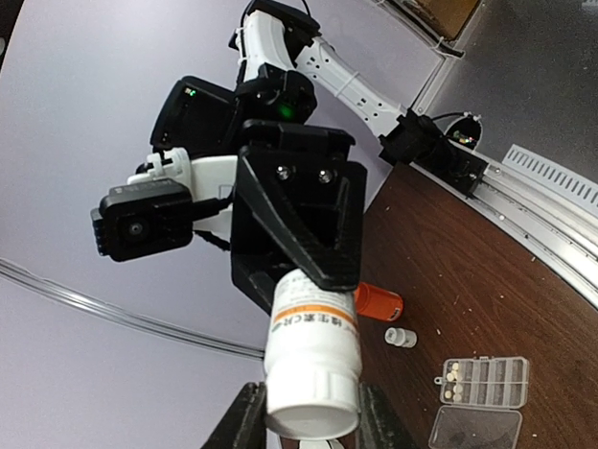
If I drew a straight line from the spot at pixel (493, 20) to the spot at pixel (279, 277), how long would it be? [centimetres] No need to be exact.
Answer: Around 76 centimetres, point to point.
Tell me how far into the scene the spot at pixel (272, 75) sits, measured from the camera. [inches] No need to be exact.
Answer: The camera is 11 inches from the spot at pixel (272, 75).
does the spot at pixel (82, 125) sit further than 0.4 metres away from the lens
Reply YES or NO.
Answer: YES.
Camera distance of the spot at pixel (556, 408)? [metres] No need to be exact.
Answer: Its depth is about 0.25 metres.
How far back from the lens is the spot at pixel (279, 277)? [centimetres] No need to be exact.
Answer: The spot at pixel (279, 277) sits about 17 centimetres away.
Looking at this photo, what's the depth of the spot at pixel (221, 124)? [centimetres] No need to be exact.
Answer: 23 centimetres or so.
